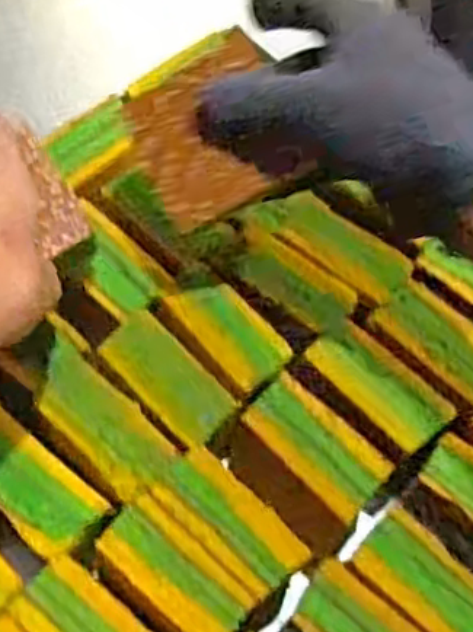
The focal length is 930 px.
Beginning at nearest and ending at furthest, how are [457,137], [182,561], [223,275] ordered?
1. [457,137]
2. [182,561]
3. [223,275]

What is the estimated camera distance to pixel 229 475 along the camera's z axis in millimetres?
438

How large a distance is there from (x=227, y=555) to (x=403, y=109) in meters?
0.208

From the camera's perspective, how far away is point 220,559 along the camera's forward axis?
421mm

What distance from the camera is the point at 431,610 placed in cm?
42.2

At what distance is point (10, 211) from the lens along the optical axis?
1.217 ft

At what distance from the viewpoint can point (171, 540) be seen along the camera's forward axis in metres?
0.423

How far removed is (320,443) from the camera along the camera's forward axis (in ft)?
1.485

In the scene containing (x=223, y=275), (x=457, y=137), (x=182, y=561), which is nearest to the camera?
(x=457, y=137)

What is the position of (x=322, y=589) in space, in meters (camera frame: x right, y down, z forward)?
(0.037, 0.122, 0.421)

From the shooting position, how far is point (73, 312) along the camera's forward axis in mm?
468

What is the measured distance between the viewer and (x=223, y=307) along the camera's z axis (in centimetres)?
47.8

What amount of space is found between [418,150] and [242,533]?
7.29 inches

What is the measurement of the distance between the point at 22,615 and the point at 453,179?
259 mm

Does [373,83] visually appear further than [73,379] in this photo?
No

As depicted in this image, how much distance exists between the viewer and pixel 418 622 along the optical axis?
0.419 meters

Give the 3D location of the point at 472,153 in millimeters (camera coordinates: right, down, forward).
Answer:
(93, -65, 380)

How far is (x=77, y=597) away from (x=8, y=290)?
147 millimetres

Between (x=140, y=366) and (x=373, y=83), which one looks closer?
(x=373, y=83)

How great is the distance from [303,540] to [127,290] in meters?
0.152

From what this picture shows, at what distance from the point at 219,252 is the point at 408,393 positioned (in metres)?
0.121

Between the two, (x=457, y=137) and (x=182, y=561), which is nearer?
(x=457, y=137)

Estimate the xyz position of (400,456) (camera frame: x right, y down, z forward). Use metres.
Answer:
(0.077, 0.066, 0.450)
